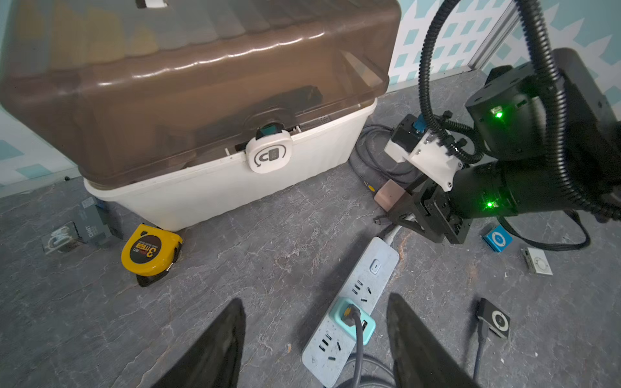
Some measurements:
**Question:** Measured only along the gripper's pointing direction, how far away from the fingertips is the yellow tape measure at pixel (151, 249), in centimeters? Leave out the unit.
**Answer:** 16.2

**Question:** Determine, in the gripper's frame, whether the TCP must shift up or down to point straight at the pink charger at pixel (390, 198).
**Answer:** down

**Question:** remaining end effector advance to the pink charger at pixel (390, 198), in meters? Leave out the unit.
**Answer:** 0.275

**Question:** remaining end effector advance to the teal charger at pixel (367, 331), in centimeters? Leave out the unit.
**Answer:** 10.5

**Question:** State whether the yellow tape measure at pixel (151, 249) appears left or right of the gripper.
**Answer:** left

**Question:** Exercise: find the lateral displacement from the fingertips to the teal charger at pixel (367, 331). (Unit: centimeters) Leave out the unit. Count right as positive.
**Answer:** +6.8

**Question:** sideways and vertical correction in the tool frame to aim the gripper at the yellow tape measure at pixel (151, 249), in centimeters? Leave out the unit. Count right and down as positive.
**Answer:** (-21.8, +11.2)

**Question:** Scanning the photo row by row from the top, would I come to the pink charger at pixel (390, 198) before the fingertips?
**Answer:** yes

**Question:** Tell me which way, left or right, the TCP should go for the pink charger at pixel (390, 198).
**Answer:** right

